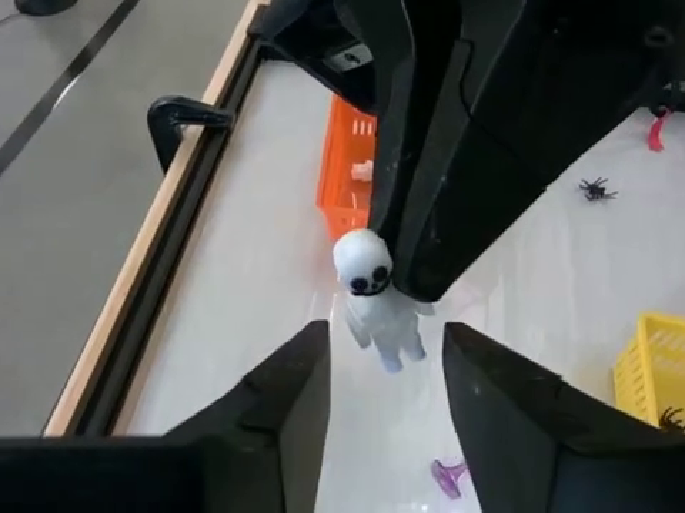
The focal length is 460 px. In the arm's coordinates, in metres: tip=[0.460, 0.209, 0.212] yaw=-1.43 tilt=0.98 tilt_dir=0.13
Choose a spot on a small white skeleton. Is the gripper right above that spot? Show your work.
Small white skeleton: at (381, 312)
Where the gripper would land: (389, 341)
Gap right in the image ~ -0.003 m
Gap up in the image ~ 0.000 m
Image right, in the arm's axes = (cos(yaw), sin(yaw)) = (cos(-1.43), sin(-1.43)) = (0.140, -0.990)
Image up, in the arm's axes = (-sin(yaw), cos(yaw)) = (0.990, 0.140)
Move = gap right * image right + gap up * image up = -0.003 * (0.140, -0.990) + 0.000 * (0.990, 0.140) = (0.000, 0.003) m
Target = tip + move = (0.460, 0.209) + (0.000, 0.003) = (0.460, 0.212) m
Distance to move = sqrt(0.000**2 + 0.003**2) = 0.003 m
Lined up (within 0.02 m)? 0.003 < 0.02, so yes
